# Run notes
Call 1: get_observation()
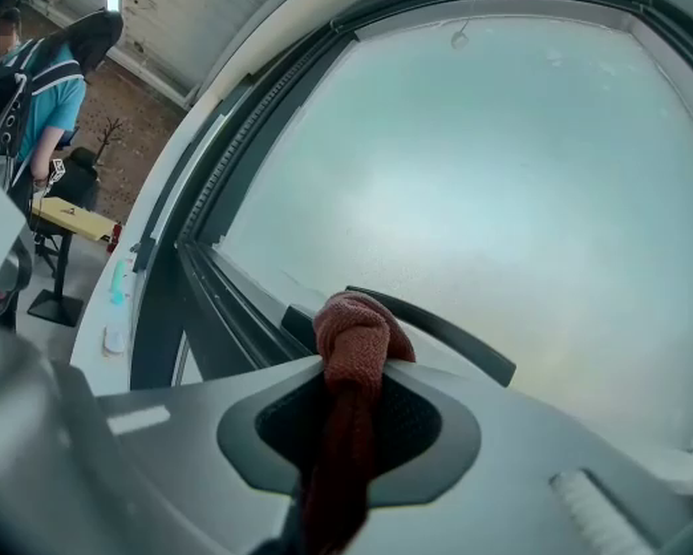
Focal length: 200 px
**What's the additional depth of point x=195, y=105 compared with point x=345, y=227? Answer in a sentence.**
Relative to the camera, point x=195, y=105 is deeper than point x=345, y=227 by 61.4 inches.

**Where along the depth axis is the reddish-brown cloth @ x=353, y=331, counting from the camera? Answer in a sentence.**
Measured from the camera, the reddish-brown cloth @ x=353, y=331 is 3.7 inches away.

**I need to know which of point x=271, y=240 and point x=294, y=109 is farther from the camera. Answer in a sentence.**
Of point x=271, y=240 and point x=294, y=109, the one with the larger depth is point x=294, y=109.

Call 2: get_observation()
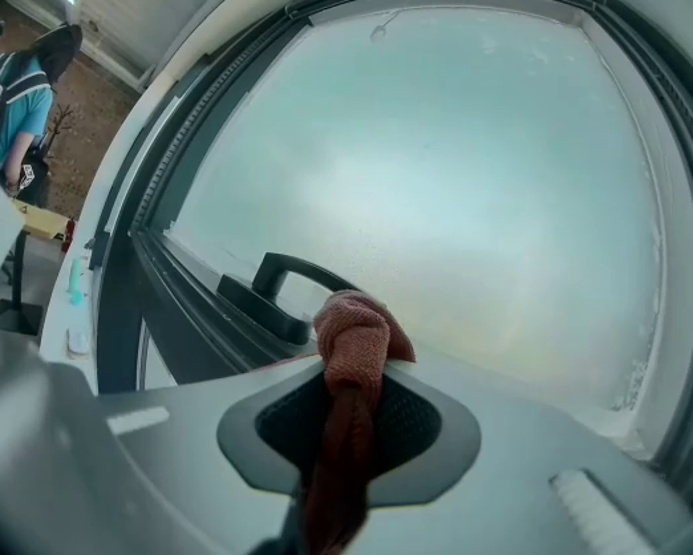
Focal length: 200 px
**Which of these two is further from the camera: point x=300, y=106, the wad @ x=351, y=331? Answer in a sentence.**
Given point x=300, y=106 and the wad @ x=351, y=331, the farther one from the lens is point x=300, y=106.

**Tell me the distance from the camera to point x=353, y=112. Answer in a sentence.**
Relative to the camera, point x=353, y=112 sits at a depth of 8.5 inches.

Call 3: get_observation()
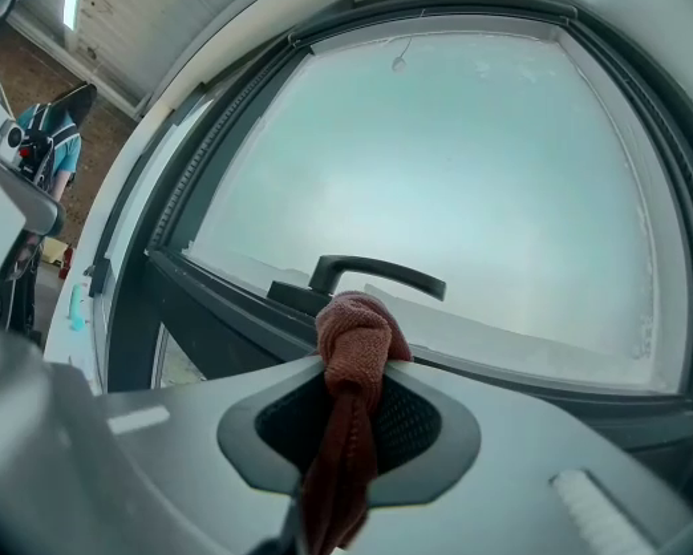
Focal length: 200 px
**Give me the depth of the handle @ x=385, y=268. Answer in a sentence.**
In this image, the depth of the handle @ x=385, y=268 is roughly 6.4 inches.

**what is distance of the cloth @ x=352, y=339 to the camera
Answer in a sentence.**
Relative to the camera, the cloth @ x=352, y=339 sits at a depth of 3.6 inches.

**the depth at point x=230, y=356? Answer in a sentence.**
Point x=230, y=356 has a depth from the camera of 6.9 inches.

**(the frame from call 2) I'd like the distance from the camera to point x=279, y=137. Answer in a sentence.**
Measured from the camera, point x=279, y=137 is 10.5 inches away.

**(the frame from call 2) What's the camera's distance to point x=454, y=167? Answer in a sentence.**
The image puts point x=454, y=167 at a depth of 6.2 inches.

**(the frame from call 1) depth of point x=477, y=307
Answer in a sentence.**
Looking through the camera, point x=477, y=307 is about 5.2 inches away.

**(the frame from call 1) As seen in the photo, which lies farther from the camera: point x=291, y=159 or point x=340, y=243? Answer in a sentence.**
Of point x=291, y=159 and point x=340, y=243, the more remote from the camera is point x=291, y=159.

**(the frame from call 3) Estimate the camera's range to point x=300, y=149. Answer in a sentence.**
From where the picture was taken, point x=300, y=149 is about 12.5 inches away.

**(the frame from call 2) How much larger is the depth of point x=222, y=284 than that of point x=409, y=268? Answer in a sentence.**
The depth of point x=222, y=284 exceeds that of point x=409, y=268 by 1.2 inches.

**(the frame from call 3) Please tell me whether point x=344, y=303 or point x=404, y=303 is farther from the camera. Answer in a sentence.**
Comparing point x=344, y=303 with point x=404, y=303, the object at greater depth is point x=404, y=303.

